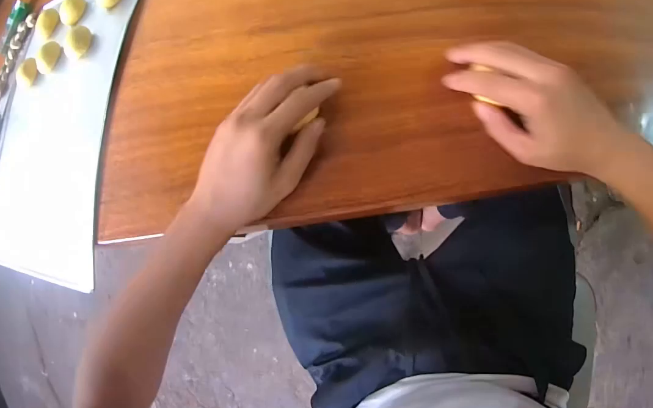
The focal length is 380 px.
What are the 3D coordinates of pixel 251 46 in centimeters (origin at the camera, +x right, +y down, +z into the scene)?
(-8.2, -15.4, 35.2)

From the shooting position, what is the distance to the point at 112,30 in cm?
40.2

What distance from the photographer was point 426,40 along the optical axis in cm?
31.0

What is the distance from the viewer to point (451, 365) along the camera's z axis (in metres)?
0.417

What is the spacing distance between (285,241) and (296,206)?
0.195 meters

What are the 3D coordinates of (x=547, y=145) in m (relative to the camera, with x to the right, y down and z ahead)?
(0.160, -0.043, 0.238)

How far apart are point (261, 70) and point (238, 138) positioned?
0.101 metres

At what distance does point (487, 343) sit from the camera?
42.1 centimetres

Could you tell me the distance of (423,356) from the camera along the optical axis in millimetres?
423

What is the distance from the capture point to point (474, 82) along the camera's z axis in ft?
0.894

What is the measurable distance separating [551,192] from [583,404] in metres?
0.414

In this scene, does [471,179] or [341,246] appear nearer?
[471,179]

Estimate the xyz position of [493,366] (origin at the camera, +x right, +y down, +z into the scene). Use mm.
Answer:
(200, 211, 411)

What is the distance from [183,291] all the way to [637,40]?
0.501 meters

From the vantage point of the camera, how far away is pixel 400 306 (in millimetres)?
456

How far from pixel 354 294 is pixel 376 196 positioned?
206mm

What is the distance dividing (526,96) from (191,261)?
300 mm

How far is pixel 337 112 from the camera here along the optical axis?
32.7 cm

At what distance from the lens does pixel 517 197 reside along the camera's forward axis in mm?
466
